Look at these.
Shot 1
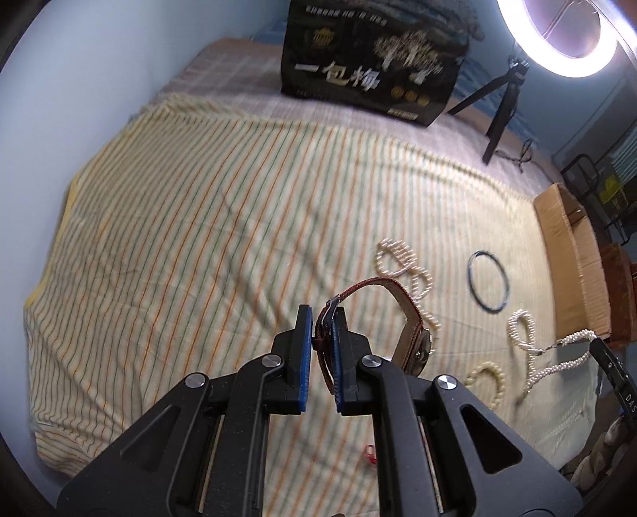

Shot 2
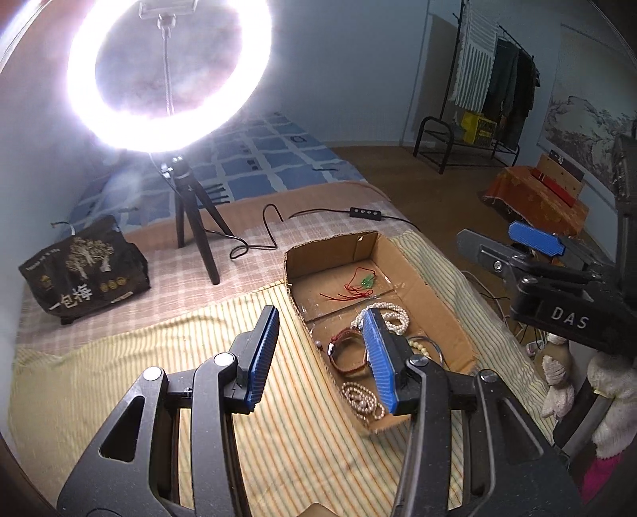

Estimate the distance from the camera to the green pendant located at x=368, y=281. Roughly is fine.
38 centimetres

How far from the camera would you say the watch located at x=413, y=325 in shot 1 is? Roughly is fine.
12 centimetres

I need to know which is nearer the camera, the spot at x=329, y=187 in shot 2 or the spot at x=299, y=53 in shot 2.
The spot at x=329, y=187 in shot 2

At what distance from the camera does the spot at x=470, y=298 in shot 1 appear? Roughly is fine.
21 centimetres

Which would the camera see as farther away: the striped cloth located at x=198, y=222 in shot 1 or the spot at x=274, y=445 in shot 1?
The striped cloth located at x=198, y=222 in shot 1

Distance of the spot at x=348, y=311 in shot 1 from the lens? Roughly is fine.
19 centimetres

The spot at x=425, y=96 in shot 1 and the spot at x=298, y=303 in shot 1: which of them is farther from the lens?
The spot at x=425, y=96 in shot 1

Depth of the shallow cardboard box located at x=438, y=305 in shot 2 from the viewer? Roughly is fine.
31 centimetres

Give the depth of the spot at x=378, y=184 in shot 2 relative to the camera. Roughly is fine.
138 centimetres

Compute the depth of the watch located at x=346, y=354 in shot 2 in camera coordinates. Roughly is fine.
30 centimetres

